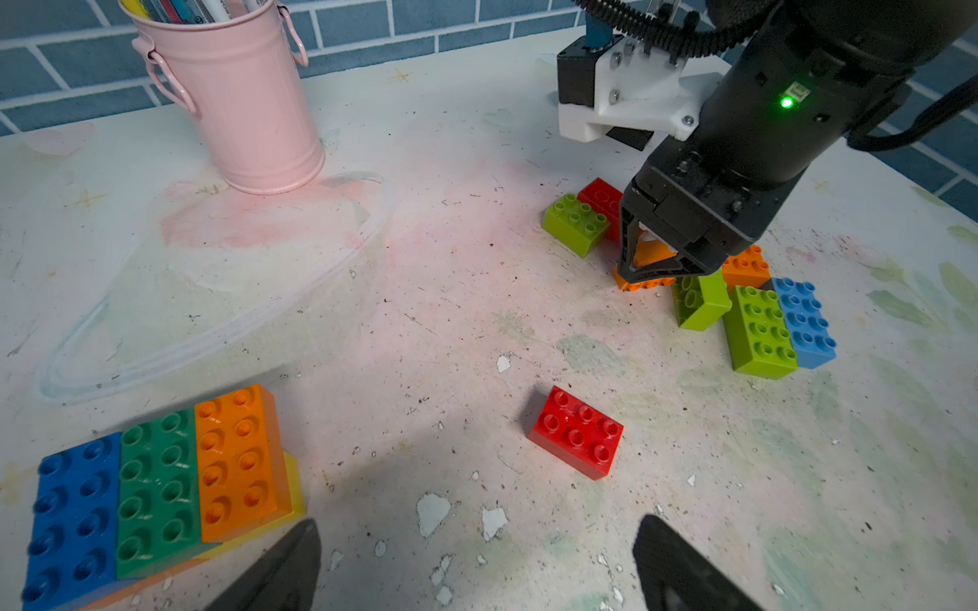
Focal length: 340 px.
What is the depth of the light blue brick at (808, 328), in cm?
24.2
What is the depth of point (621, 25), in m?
0.17
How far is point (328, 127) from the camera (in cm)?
35.4
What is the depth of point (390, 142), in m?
0.35
